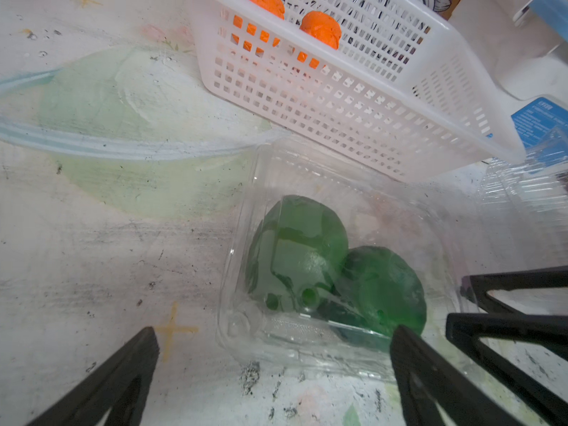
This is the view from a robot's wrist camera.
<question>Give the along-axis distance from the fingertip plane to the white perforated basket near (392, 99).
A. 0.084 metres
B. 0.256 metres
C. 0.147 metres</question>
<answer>C. 0.147 metres</answer>
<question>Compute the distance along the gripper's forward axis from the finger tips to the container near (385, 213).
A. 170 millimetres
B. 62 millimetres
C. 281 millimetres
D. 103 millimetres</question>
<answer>A. 170 millimetres</answer>
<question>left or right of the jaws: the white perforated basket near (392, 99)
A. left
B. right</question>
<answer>B. right</answer>
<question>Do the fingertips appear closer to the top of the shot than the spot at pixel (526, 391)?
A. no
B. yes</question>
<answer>B. yes</answer>
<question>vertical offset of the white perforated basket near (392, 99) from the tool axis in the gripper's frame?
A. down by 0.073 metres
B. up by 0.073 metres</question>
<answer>B. up by 0.073 metres</answer>
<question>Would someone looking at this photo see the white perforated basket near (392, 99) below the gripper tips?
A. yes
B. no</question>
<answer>B. no</answer>
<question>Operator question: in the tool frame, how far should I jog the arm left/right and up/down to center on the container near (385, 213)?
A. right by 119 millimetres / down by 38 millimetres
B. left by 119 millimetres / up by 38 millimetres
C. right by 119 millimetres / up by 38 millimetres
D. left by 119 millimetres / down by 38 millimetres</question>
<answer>A. right by 119 millimetres / down by 38 millimetres</answer>
